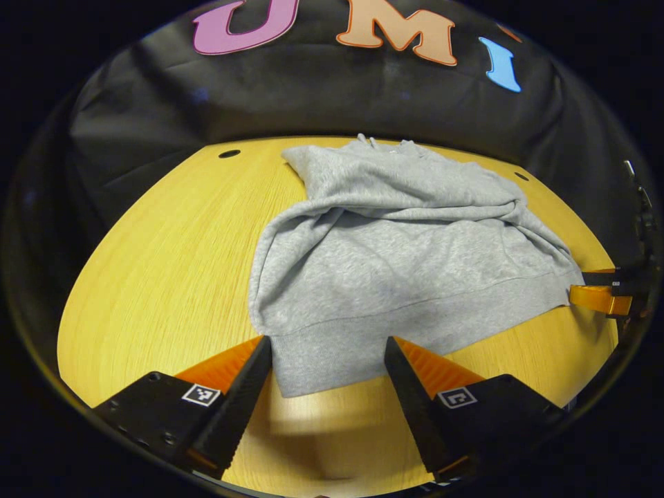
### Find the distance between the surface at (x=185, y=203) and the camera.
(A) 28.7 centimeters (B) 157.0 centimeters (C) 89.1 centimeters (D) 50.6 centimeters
(A)

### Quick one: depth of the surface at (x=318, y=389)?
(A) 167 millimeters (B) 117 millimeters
(B)

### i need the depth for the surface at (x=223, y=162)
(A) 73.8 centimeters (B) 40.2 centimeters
(B)

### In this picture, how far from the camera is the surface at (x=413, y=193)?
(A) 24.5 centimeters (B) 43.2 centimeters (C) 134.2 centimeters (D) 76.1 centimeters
(A)

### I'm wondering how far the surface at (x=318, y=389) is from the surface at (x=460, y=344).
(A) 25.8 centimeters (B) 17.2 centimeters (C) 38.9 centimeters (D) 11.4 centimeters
(D)

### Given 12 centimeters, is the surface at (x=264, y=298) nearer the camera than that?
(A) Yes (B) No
(B)

